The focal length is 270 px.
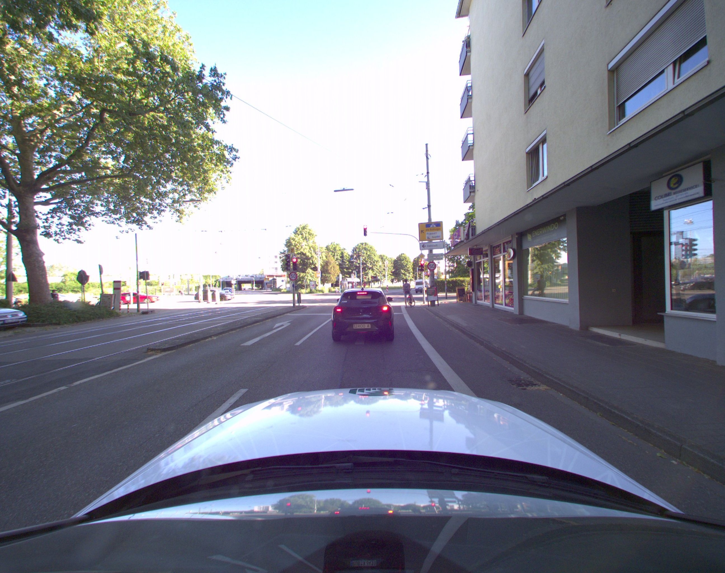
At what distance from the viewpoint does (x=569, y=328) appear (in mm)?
7244

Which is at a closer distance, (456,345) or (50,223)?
(456,345)

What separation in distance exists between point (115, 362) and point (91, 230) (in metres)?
20.6

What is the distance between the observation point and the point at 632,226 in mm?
7121

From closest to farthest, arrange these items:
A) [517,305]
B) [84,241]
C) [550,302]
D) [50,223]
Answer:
1. [550,302]
2. [517,305]
3. [50,223]
4. [84,241]

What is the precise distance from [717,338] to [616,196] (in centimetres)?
364

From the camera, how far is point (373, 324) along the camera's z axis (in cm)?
714

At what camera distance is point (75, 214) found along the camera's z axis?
16.7 meters

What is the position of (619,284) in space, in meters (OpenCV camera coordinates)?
(6.46, -0.02, 6.95)

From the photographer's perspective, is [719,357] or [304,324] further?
[304,324]

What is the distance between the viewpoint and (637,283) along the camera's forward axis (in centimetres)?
711

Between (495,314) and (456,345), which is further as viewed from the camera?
(495,314)

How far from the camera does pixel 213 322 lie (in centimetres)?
1202

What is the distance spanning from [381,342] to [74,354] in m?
7.23

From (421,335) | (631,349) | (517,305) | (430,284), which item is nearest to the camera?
(631,349)

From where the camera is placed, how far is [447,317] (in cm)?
1105

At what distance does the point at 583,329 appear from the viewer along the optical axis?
7.00 metres

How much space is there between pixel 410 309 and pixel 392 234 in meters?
7.13

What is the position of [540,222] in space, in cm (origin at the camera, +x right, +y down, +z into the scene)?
(562, -202, 880)

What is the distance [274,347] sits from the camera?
6664 millimetres

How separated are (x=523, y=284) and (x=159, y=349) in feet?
38.7

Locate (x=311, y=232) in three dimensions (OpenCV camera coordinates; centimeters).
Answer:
(-1245, -1150, 6008)

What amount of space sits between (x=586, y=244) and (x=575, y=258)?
426 millimetres
